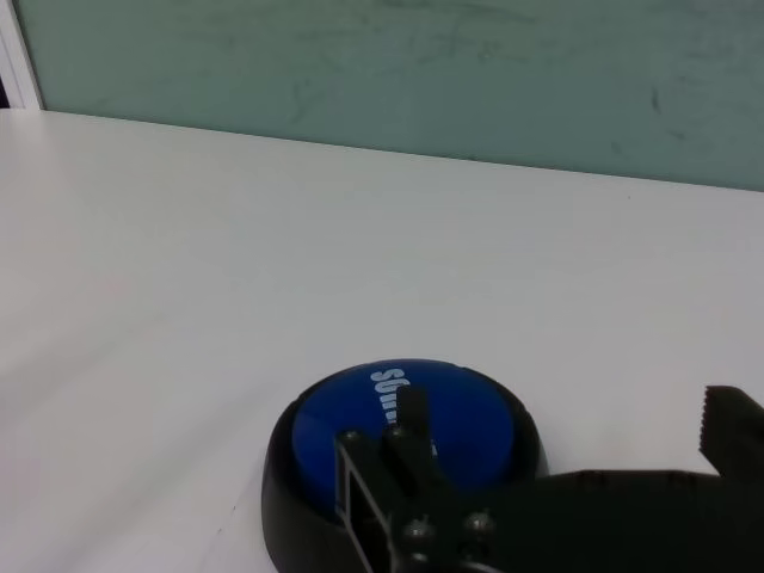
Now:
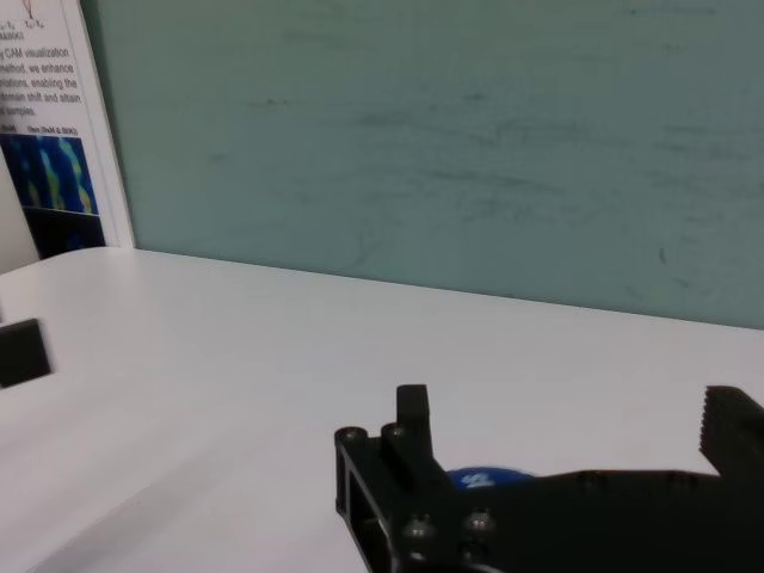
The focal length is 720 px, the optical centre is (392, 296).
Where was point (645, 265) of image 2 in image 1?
[633, 115]
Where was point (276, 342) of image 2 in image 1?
[189, 211]
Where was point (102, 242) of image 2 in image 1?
[6, 103]
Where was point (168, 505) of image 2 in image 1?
[16, 405]
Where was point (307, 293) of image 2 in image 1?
[234, 157]
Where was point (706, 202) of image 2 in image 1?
[711, 30]
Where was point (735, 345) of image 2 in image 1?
[736, 209]
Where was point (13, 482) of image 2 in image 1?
out of view
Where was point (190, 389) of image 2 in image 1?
[74, 266]
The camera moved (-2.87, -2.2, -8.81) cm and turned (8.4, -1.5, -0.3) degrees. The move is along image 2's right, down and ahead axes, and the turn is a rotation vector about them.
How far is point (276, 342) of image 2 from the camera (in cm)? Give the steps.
Match in image 1: (189, 211)
Lens distortion: small
With the camera's turn undone = (189, 211) rotated by (-8.4, 1.5, 0.3) degrees = (211, 316)
Parallax in x = 211 - 276 = -65 px
Pixels from centre = 211 - 392 = -181 px
Depth = (focal length × move right - pixels from centre × move ahead) / parallax = (720 × (-2.87) - (-181) × (-8.81)) / (-65) = (-2066.4 - 1594.61) / (-65) = -3661.01 / (-65) = 56.3 cm
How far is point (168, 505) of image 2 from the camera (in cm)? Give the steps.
Match in image 1: (16, 405)
Lens distortion: small
With the camera's turn undone = (16, 405) rotated by (-8.4, 1.5, 0.3) degrees = (27, 512)
Parallax in x = 27 - 168 = -141 px
Pixels from centre = 27 - 392 = -365 px
Depth = (focal length × move right - pixels from centre × move ahead) / parallax = (720 × (-2.87) - (-365) × (-8.81)) / (-141) = (-2066.4 - 3215.65) / (-141) = -5282.05 / (-141) = 37.5 cm
